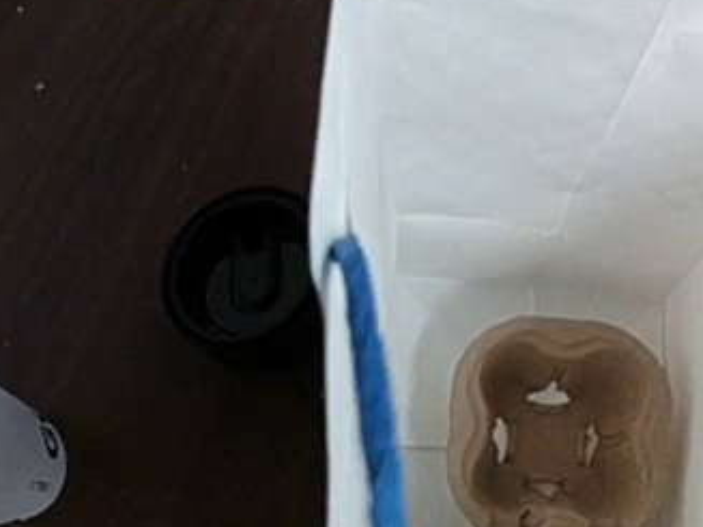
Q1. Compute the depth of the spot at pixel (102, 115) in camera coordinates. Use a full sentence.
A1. From where the picture was taken, the spot at pixel (102, 115) is about 44.9 cm away.

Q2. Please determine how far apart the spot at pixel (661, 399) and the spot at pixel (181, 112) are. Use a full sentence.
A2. The Euclidean distance from the spot at pixel (661, 399) to the spot at pixel (181, 112) measures 32.4 cm.

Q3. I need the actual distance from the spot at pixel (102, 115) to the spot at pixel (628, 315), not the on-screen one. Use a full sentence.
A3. The real-world distance between the spot at pixel (102, 115) and the spot at pixel (628, 315) is approximately 34.5 cm.

